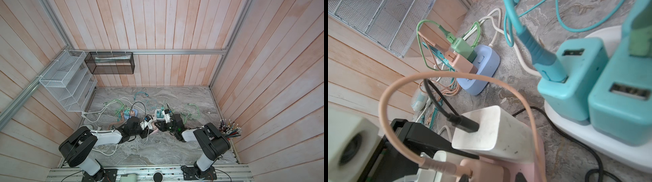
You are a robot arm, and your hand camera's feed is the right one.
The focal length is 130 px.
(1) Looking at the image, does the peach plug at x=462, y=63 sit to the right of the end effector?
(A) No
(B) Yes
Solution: A
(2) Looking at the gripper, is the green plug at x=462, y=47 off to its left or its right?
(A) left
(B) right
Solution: A
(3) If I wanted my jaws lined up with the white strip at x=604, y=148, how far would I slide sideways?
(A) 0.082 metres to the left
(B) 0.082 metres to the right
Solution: B
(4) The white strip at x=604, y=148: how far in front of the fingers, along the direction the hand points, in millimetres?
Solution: 6 millimetres
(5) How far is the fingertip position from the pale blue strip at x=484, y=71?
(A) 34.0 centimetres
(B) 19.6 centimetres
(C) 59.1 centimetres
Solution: B
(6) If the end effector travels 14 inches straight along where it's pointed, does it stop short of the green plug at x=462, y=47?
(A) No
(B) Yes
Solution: A
